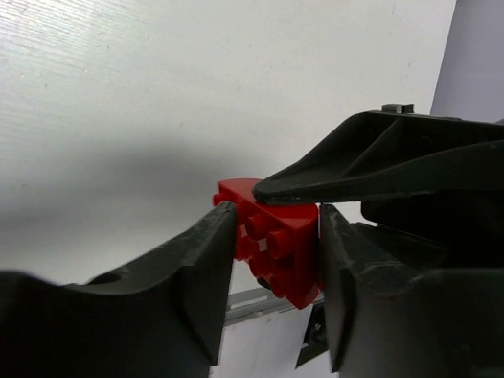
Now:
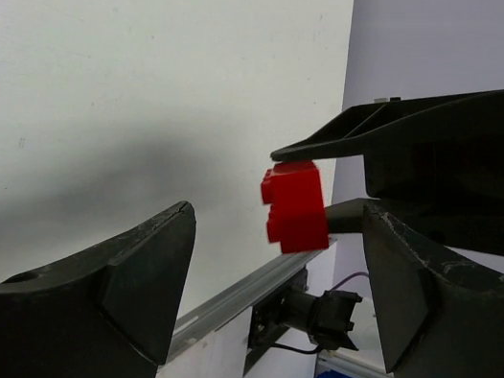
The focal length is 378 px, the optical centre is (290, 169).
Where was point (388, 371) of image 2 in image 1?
on the gripper
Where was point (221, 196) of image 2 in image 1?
hidden
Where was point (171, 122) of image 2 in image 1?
[273, 130]
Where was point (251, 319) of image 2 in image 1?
[310, 317]
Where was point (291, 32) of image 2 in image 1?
[380, 73]
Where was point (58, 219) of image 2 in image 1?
[190, 181]
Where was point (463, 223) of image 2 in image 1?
moved
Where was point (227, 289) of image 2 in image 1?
hidden
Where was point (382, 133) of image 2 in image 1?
moved
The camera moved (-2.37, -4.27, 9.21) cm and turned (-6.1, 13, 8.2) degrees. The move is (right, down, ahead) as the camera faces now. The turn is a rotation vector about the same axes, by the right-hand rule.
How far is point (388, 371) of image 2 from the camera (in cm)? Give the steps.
In image 1: it moves with the camera, so can't triangulate
Estimated depth ≈ 11.0 cm
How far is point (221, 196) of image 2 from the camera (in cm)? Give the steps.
In image 1: hidden, so can't triangulate
Estimated depth ≈ 45.9 cm
